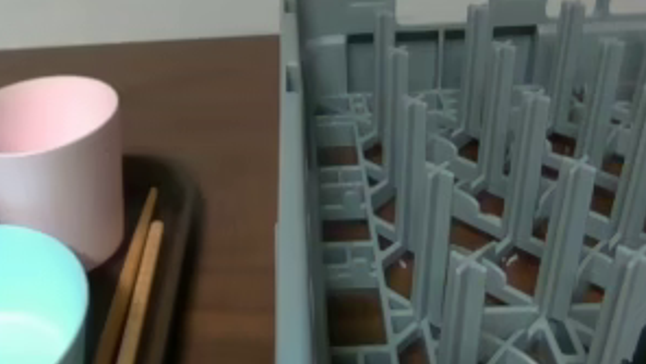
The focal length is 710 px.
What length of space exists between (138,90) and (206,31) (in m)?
0.108

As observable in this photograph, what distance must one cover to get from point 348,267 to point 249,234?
6.7 centimetres

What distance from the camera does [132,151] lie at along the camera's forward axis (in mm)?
461

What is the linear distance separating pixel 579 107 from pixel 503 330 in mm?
210

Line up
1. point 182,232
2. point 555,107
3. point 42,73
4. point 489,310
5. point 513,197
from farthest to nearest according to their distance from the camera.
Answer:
point 42,73 → point 555,107 → point 182,232 → point 513,197 → point 489,310

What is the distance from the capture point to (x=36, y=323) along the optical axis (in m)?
0.323

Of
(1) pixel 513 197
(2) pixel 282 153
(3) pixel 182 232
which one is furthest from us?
(3) pixel 182 232

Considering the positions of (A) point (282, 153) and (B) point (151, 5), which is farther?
(B) point (151, 5)

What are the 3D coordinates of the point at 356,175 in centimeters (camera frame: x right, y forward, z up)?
(1.9, 41.1, 0.4)

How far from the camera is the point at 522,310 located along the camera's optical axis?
0.314 m

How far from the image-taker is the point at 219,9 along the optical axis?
602mm

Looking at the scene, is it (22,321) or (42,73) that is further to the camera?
(42,73)

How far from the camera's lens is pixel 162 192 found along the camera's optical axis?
1.380ft

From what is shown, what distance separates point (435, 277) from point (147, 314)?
5.18 inches

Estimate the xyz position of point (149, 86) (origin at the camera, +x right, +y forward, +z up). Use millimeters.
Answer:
(-136, 540, 75)

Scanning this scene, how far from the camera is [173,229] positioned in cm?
38.8

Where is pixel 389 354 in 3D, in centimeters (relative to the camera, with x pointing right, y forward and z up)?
(2.7, 30.0, -7.0)

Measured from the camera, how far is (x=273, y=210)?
15.90 inches

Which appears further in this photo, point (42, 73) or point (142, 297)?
point (42, 73)

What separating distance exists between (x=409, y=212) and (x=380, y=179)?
0.191 feet

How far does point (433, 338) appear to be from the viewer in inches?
12.32

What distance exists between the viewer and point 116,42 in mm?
615

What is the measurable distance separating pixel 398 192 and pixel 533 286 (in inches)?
3.10
